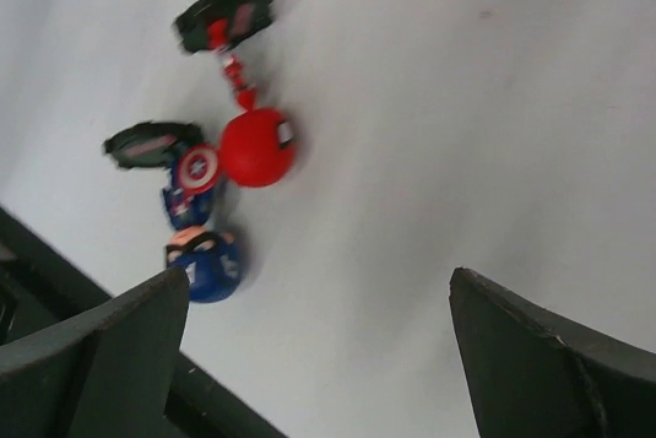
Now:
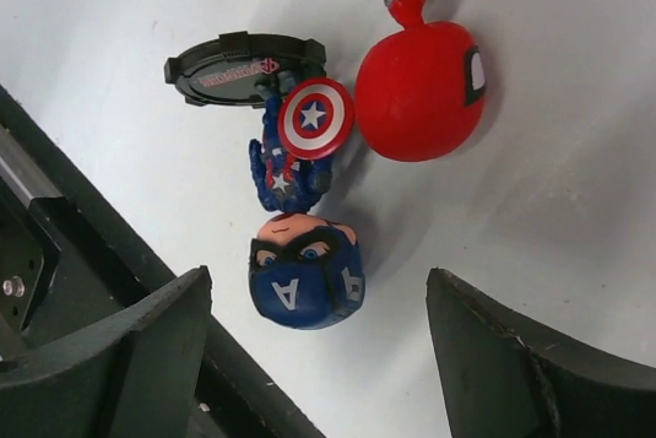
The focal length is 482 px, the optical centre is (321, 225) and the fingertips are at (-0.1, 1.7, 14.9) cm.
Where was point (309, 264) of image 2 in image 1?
[201, 254]
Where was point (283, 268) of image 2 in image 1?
[185, 257]
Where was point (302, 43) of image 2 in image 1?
[186, 125]
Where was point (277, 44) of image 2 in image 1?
[172, 127]
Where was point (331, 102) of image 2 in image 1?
[208, 157]
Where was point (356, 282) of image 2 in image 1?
[233, 265]
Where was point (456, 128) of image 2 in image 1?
[277, 164]
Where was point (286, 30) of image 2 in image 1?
[177, 118]
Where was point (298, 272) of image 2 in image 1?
[195, 258]
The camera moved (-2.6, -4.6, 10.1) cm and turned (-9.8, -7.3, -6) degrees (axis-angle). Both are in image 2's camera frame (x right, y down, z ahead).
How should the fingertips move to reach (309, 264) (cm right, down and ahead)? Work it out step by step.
Same point in image 1: (201, 254)
Lens distortion: small
Corrected for the turn = (201, 254) rotated by (9.8, 7.3, 6) degrees = (266, 162)
Parallax in y = 162 − 264 = -102 px
Pixels from centre = 162 − 225 = -63 px
Depth = (focal length × move down − pixels from centre × move ahead) ÷ parallax = (482 × (-4.6) − (-63) × 10.1) ÷ (-102) = (-2217.2 − (-636.3)) ÷ (-102) = -1580.9 ÷ (-102) = 15.5 cm
Right of the camera = (x − centre x) × depth ÷ focal length = (309 − 321) × 15.5 ÷ 482 = -0.4 cm
Down from the camera = (y − centre y) × depth ÷ focal length = (264 − 225) × 15.5 ÷ 482 = 1.3 cm
From the fingertips = (right, down, depth) − fingertips = (-0.4, 1.3, 15.5) − (-0.1, 1.7, 14.9) = (-0.3, -0.4, 0.6) cm
Is that point where the fingertips would close? maybe
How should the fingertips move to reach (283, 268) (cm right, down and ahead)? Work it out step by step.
Same point in image 1: (185, 257)
Lens distortion: small
Corrected for the turn = (185, 257) rotated by (9.8, 7.3, 6) degrees = (251, 164)
Parallax in y = 164 − 268 = -104 px
Pixels from centre = 164 − 225 = -61 px
Depth = (focal length × move down − pixels from centre × move ahead) ÷ parallax = (482 × (-4.6) − (-61) × 10.1) ÷ (-104) = (-2217.2 − (-616.1)) ÷ (-104) = -1601.1 ÷ (-104) = 15.4 cm
Right of the camera = (x − centre x) × depth ÷ focal length = (283 − 321) × 15.4 ÷ 482 = -1.2 cm
Down from the camera = (y − centre y) × depth ÷ focal length = (268 − 225) × 15.4 ÷ 482 = 1.4 cm
From the fingertips = (right, down, depth) − fingertips = (-1.2, 1.4, 15.4) − (-0.1, 1.7, 14.9) = (-1.1, -0.3, 0.5) cm
Is that point where the fingertips would close? maybe
